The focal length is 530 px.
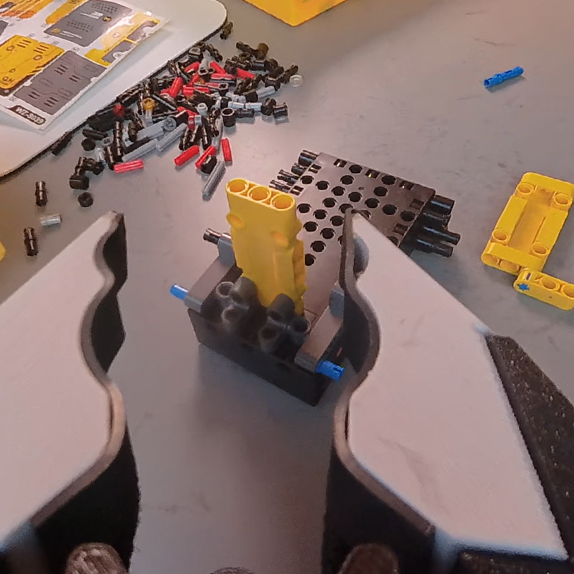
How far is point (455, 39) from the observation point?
0.34m

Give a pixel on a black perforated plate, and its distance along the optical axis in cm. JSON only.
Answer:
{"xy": [366, 198], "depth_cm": 23.3}

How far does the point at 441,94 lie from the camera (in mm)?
312

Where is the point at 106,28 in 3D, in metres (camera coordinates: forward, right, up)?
(0.356, -0.128, 0.181)

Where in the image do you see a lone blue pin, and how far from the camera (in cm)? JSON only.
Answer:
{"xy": [503, 77], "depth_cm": 30.9}

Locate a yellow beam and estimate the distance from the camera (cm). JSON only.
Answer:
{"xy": [262, 239], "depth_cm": 16.7}

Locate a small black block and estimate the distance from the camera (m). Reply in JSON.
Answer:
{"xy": [262, 334], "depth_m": 0.189}

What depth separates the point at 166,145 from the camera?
0.30 metres

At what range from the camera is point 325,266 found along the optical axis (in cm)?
21.2

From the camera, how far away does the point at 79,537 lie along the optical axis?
66 millimetres

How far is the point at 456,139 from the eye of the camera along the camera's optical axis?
0.946ft

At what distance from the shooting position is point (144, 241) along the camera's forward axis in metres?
0.26

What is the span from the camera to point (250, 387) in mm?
210
